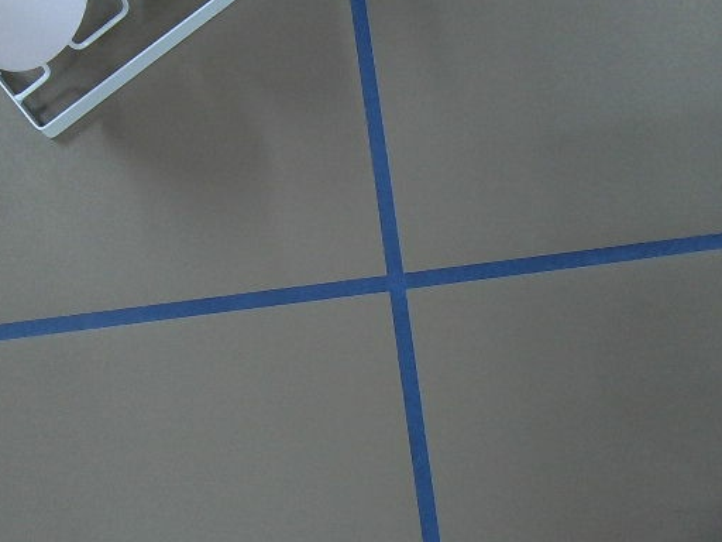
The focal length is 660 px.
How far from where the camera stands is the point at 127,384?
1.289ft

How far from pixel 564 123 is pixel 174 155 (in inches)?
9.66

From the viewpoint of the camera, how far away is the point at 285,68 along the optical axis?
42.4cm

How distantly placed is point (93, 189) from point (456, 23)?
25.3 cm

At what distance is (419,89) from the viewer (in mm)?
420

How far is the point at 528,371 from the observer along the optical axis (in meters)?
0.390

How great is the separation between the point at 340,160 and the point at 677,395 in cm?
24.6

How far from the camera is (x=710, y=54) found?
420 millimetres

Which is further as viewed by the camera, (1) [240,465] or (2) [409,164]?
(2) [409,164]

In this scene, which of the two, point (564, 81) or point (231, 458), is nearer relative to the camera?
point (231, 458)

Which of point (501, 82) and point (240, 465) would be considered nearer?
point (240, 465)

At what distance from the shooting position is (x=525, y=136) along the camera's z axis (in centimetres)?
41.3

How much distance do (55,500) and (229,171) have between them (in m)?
0.224

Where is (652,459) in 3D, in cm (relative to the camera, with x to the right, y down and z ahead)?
(17.0, 11.0, 38.0)

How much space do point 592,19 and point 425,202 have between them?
0.161m

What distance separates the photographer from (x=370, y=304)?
0.398 m

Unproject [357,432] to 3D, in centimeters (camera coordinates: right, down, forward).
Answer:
(-0.2, 9.6, 38.6)

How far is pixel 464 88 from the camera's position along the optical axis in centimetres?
41.9

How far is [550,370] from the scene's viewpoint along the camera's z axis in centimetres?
38.9

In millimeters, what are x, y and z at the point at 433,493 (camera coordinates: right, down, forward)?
(42, 130, 379)

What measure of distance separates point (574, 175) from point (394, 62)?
13.3 cm
